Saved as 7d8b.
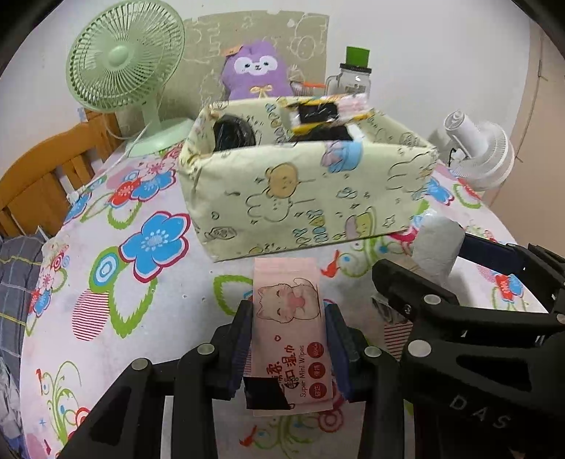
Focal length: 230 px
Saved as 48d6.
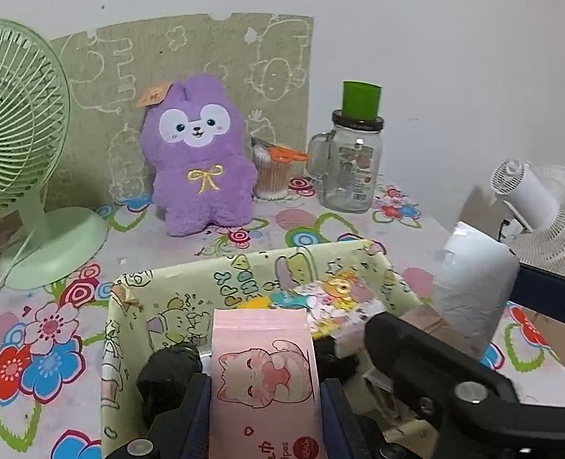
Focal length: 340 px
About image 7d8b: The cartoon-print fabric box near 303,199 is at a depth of 148 mm.
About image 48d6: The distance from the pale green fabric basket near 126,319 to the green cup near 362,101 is 380 mm.
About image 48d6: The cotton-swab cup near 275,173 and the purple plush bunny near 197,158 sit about 129 mm from each other.
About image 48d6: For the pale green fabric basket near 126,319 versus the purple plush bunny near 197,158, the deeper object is the purple plush bunny.
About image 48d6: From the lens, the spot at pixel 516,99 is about 650 mm away.
